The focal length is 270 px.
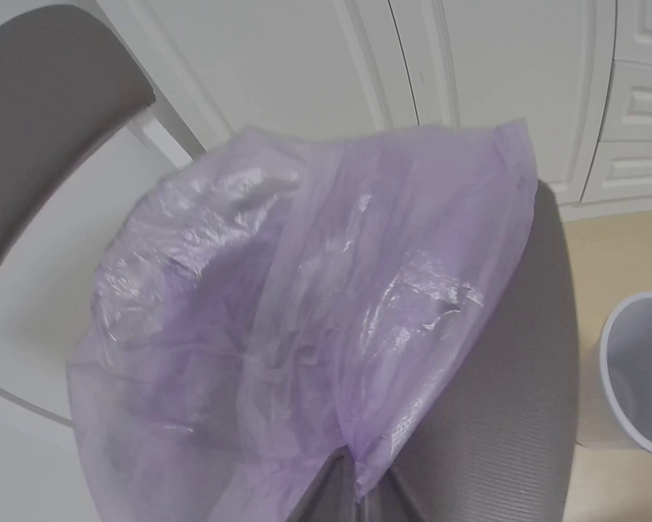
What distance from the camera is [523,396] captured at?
0.092 meters

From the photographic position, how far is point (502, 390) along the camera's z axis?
3.82 inches

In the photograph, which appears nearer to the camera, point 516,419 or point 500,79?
point 516,419

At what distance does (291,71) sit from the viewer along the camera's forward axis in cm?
41.5

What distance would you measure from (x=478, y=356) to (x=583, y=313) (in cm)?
60.2

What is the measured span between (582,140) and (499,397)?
25.69 inches

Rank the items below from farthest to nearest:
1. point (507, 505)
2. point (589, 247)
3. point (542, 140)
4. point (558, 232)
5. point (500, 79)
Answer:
point (589, 247) → point (542, 140) → point (500, 79) → point (558, 232) → point (507, 505)

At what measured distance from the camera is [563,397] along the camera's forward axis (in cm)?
8.5

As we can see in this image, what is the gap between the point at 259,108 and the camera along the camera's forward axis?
1.523 feet

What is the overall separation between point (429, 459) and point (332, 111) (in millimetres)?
516

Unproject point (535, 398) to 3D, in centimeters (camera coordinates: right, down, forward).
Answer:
(9.4, 5.8, 8.9)

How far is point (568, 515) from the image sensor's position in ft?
0.725

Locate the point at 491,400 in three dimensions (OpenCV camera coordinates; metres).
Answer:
(0.074, 0.060, 0.096)

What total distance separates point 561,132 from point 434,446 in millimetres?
645

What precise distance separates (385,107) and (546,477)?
53.0 centimetres

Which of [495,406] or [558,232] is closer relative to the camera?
[495,406]

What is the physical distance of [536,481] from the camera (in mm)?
67

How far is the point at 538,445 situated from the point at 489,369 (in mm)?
42

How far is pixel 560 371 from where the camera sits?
3.60 inches

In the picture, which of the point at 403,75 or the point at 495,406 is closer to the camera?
the point at 495,406

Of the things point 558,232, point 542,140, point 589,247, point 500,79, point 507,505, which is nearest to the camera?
point 507,505

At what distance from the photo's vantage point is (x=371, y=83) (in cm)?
42.4

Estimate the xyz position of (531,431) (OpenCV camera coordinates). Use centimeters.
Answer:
(8.8, 7.0, 8.1)
